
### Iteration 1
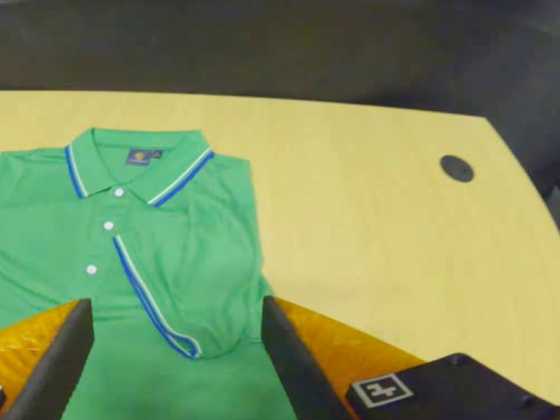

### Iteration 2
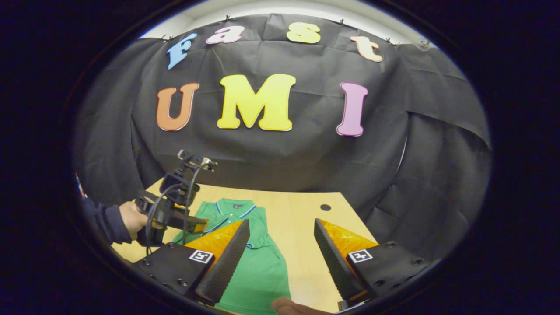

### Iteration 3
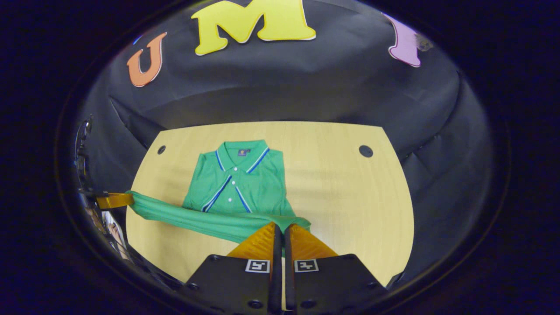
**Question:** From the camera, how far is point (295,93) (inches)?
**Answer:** 15.8 inches, roughly.

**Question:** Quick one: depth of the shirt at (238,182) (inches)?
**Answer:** About 15.0 inches.

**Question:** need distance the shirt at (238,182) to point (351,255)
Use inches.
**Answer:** 14.1 inches or so.

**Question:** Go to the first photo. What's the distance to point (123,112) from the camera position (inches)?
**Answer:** It's 18.1 inches away.

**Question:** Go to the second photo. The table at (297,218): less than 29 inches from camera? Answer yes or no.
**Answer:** Yes

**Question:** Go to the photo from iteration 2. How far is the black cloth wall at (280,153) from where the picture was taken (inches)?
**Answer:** Approximately 26.1 inches.

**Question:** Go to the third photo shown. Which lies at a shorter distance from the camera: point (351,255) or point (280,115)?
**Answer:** Point (351,255) is nearer.

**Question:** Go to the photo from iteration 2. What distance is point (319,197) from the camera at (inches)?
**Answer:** Point (319,197) sits about 28.1 inches away.

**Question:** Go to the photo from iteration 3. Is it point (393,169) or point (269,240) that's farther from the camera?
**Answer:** Point (393,169) is the farther one.

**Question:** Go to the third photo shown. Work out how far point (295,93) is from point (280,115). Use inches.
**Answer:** My estimate is 4.8 inches.

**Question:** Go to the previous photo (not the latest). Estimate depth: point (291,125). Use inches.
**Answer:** Roughly 24.5 inches from the viewpoint.

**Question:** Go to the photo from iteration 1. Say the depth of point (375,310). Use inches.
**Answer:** It's about 11.9 inches away.

